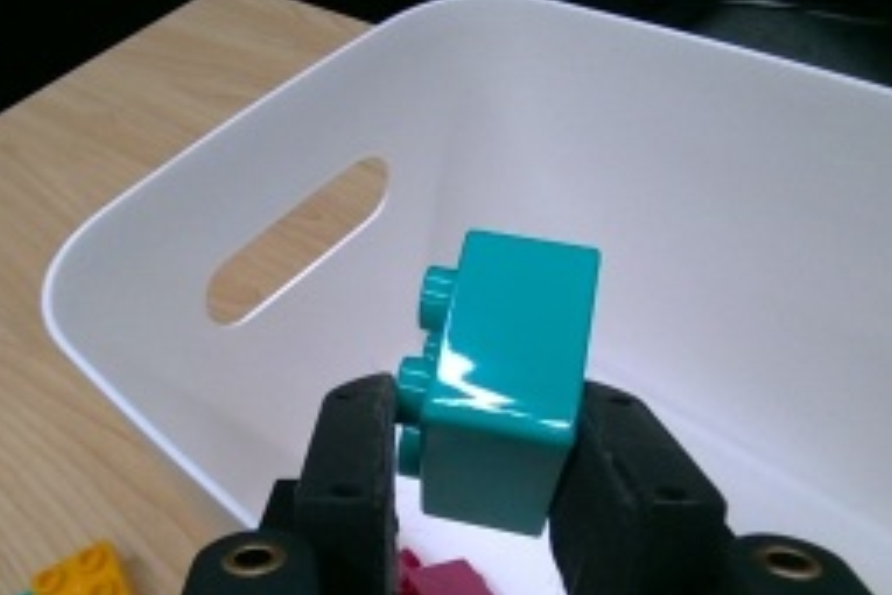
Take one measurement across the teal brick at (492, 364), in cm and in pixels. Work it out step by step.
True span ≈ 4.4 cm
Edges: (467, 523), (513, 236)
Apparent span = √((513 - 467)² + (523 - 236)²) = 291 px
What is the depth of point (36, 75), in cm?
79.5
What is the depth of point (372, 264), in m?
0.288
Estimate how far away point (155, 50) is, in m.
0.554
